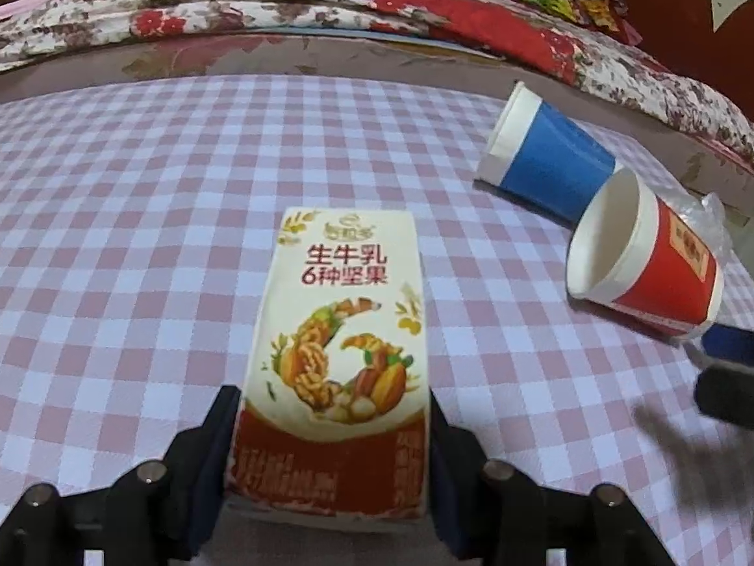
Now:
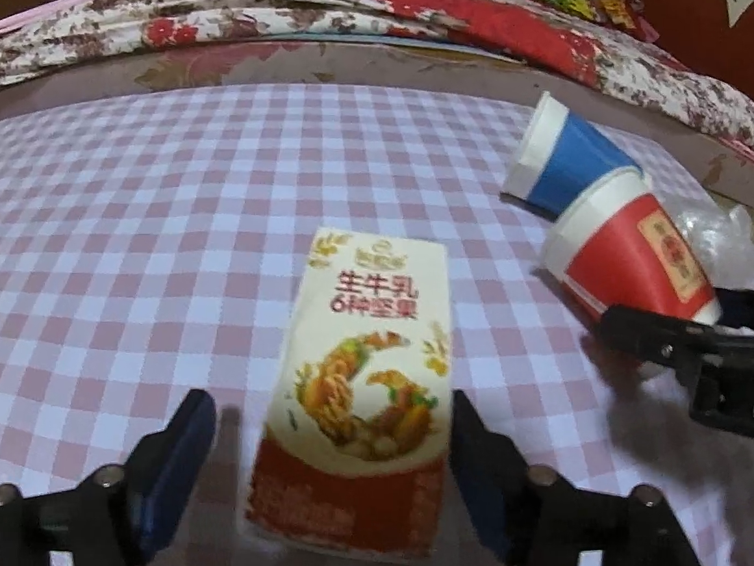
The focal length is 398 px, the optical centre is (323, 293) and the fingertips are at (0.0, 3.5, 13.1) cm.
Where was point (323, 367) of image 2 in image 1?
[297, 337]
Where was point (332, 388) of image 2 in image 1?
[308, 356]
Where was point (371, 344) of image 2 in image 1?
[343, 311]
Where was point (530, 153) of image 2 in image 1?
[501, 142]
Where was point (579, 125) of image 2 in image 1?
[551, 117]
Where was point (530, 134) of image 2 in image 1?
[502, 124]
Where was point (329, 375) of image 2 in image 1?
[304, 345]
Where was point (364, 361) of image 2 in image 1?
[337, 328]
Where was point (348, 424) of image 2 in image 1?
[325, 390]
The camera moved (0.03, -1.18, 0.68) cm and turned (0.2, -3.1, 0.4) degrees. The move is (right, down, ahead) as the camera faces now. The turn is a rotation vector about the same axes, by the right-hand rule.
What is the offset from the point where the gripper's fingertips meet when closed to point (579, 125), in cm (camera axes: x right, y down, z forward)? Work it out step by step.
Match in image 1: (551, 117)
Lens distortion: too large to triangulate
Depth ≈ 17.7 cm
Right of the camera ≈ 14.6 cm
Down from the camera ≈ -9.6 cm
Offset = (right, down, depth) − fingertips = (14.6, -9.6, 17.7) − (0.0, 3.5, 13.1) = (14.6, -13.1, 4.6) cm
Between the fingers? no
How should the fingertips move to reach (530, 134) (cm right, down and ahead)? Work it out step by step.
Match in image 1: (502, 124)
Lens distortion: too large to triangulate
Depth ≈ 18.2 cm
Right of the camera ≈ 11.2 cm
Down from the camera ≈ -8.6 cm
Offset = (right, down, depth) − fingertips = (11.2, -8.6, 18.2) − (0.0, 3.5, 13.1) = (11.2, -12.1, 5.1) cm
Between the fingers? no
